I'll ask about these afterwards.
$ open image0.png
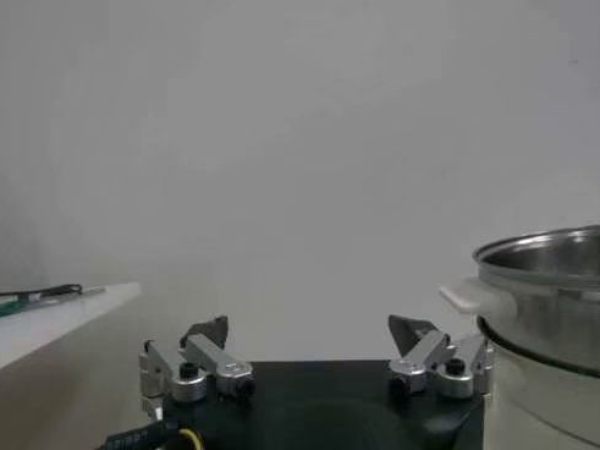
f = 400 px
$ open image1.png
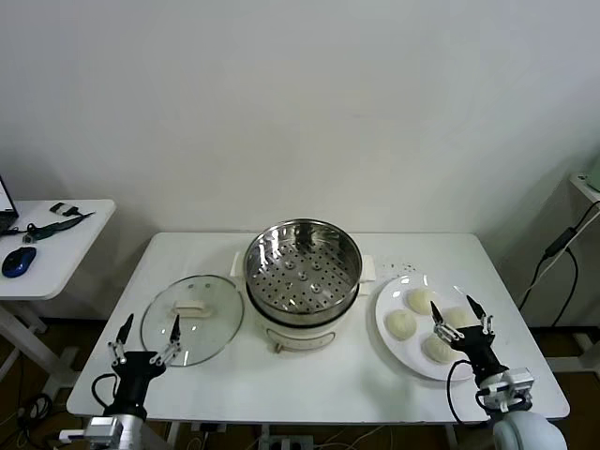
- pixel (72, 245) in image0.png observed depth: 0.72 metres
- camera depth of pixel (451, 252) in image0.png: 0.69 metres
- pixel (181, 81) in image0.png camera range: 0.69 metres
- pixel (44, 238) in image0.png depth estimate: 0.72 metres
